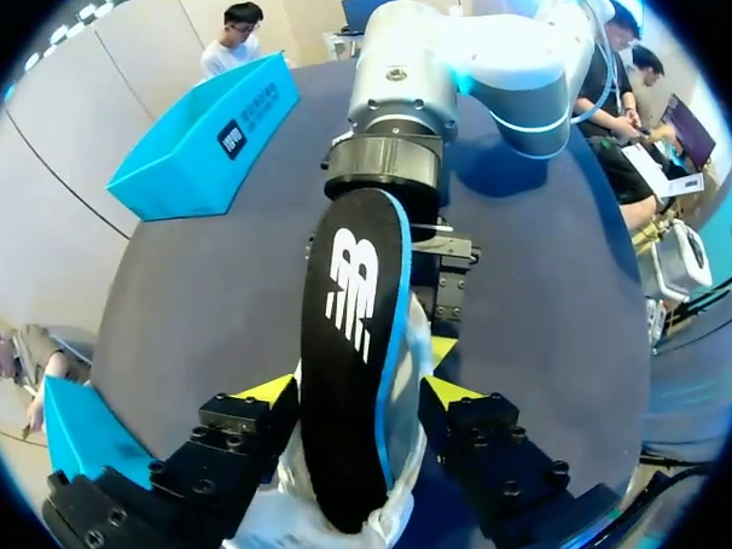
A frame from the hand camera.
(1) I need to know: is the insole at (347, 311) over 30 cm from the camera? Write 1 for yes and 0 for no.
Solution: 0
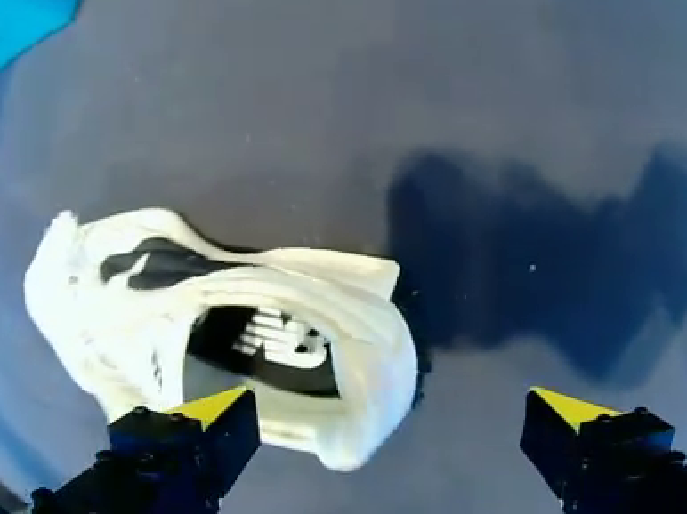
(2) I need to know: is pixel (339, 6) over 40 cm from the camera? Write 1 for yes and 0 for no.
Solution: 0
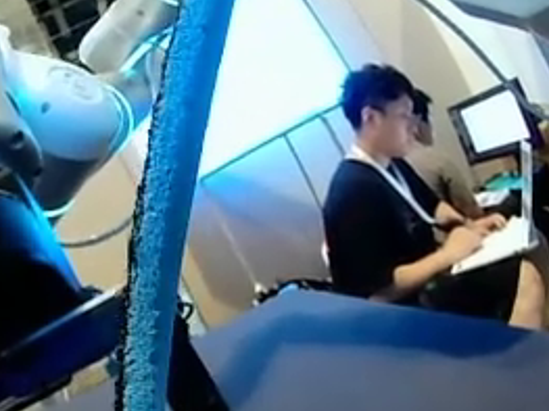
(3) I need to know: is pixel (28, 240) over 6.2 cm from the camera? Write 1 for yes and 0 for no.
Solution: 1
